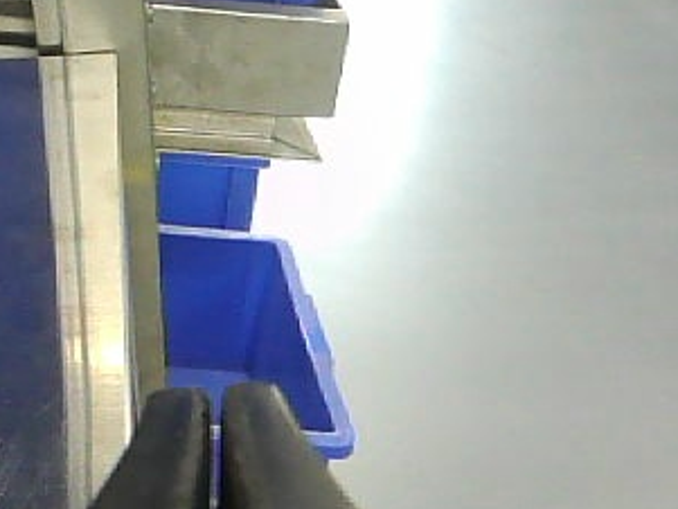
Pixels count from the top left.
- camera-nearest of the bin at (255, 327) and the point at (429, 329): bin at (255, 327)
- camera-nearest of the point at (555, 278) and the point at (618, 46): point at (555, 278)
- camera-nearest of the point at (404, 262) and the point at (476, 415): point at (476, 415)
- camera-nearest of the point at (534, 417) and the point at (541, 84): point at (534, 417)
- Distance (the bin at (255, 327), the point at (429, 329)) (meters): 0.7
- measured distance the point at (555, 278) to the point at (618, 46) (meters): 1.0
